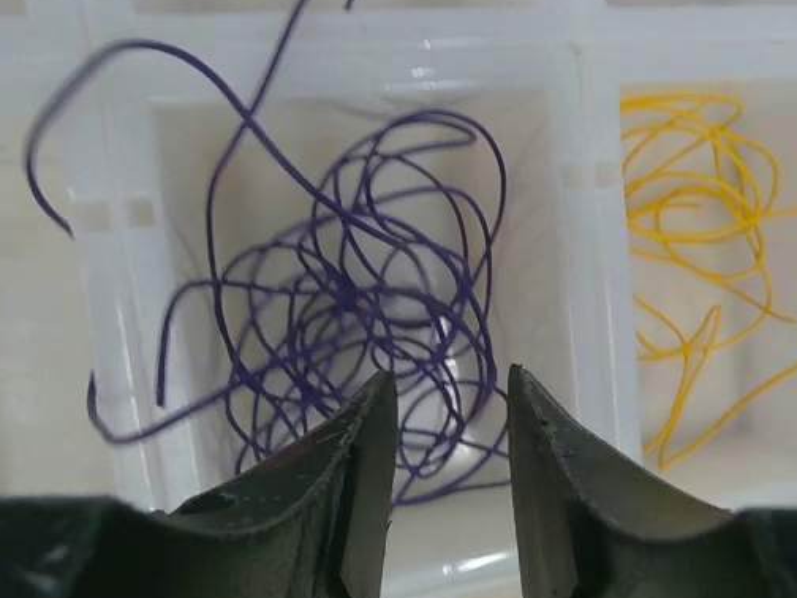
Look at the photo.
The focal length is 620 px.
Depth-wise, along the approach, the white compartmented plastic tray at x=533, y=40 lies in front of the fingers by 0.078 m.
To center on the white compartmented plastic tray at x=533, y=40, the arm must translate right.
